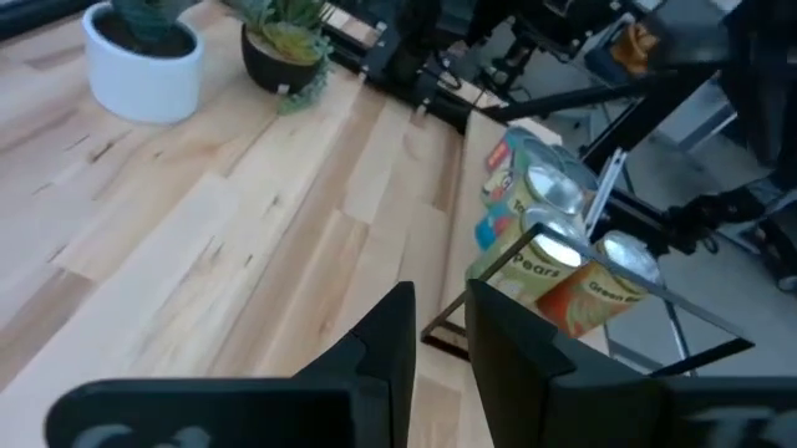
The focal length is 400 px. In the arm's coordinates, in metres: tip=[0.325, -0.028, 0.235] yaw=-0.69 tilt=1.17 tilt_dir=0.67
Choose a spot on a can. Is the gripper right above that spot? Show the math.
Can: at (593, 296)
Spot straight below the gripper: below the picture
Error right in the picture ≈ 0.251 m
Error up in the picture ≈ 0.154 m
Picture right, in the arm's axes = (cos(yaw), sin(yaw)) = (cos(-0.69), sin(-0.69)) = (0.771, -0.637)
Picture up, in the arm's axes = (-sin(yaw), cos(yaw)) = (0.637, 0.771)
Move = error right · picture right + error up · picture up = 0.251 · (0.771, -0.637) + 0.154 · (0.637, 0.771) = (0.292, -0.041) m
Goal = tip + move = (0.325, -0.028) + (0.292, -0.041) = (0.617, -0.069) m
Length of the move = √(0.292² + (-0.041)²) = 0.295 m
Lined up (within 0.02 m)? 0.295 ≥ 0.02, so no
